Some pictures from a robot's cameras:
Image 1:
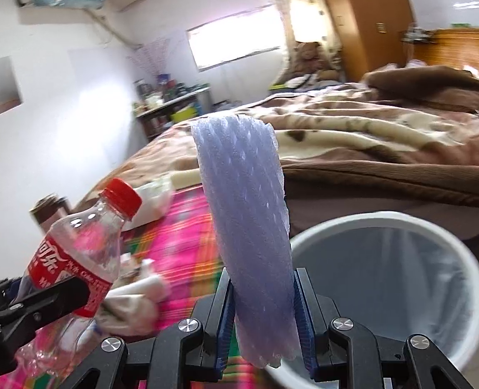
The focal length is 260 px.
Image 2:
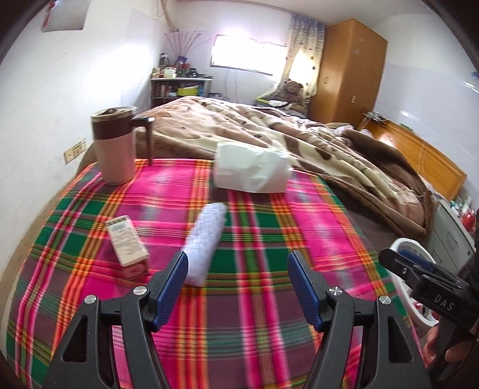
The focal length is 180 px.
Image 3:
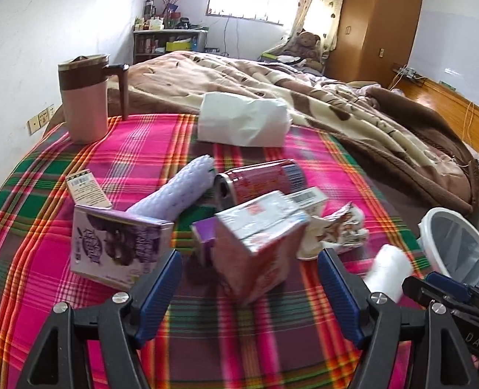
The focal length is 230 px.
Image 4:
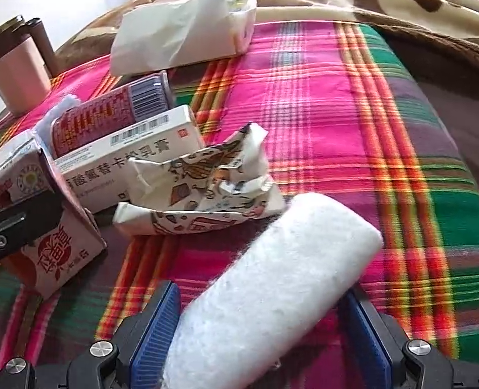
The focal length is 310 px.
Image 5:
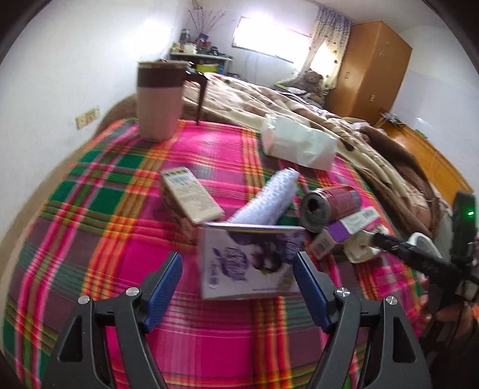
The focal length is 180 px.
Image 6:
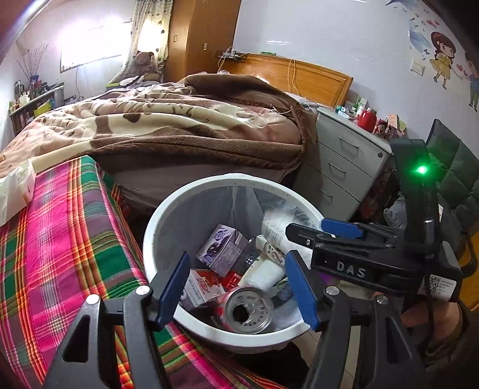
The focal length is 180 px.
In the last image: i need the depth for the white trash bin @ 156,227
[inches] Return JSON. {"estimate_in": 7.9}
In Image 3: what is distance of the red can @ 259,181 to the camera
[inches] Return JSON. {"estimate_in": 8.0}
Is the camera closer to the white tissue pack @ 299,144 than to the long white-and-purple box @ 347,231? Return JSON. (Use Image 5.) {"estimate": false}
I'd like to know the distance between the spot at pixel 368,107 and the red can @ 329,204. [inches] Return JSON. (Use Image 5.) {"estimate_in": 86.2}
